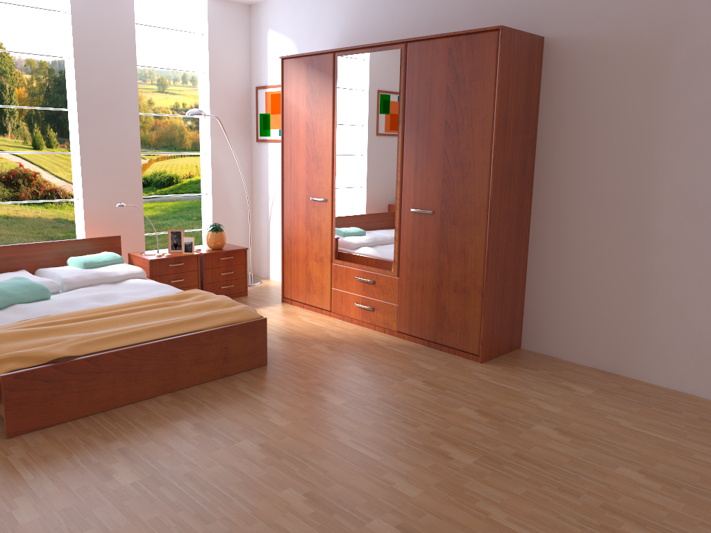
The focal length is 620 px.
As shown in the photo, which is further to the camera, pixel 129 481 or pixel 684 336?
pixel 684 336

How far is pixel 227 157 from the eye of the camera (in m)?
5.86

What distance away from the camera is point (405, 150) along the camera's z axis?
406cm

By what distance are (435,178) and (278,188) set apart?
229cm

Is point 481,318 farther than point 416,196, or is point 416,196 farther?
point 416,196

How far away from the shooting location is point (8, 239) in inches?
257

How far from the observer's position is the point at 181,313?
11.9 feet

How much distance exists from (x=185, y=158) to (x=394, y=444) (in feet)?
18.3

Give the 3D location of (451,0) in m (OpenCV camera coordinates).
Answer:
(0.66, -1.82, 4.21)

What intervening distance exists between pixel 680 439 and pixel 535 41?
235 cm

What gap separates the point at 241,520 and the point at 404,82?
2867 mm

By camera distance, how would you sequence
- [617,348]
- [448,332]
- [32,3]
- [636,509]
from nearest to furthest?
1. [636,509]
2. [617,348]
3. [448,332]
4. [32,3]

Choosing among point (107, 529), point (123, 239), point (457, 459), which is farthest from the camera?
point (123, 239)

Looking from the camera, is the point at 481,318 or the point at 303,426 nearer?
the point at 303,426

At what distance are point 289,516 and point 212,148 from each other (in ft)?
13.8

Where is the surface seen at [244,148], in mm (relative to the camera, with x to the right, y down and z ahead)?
(-1076, -1151, 5984)

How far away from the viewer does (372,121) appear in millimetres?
4231

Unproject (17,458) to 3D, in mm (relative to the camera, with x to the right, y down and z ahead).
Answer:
(-1412, 802, 2573)

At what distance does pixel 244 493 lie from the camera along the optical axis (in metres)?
2.35

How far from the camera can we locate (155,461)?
8.43ft

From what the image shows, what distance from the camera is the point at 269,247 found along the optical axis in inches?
238

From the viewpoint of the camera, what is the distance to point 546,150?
12.6ft

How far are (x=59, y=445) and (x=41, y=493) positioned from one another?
0.40m
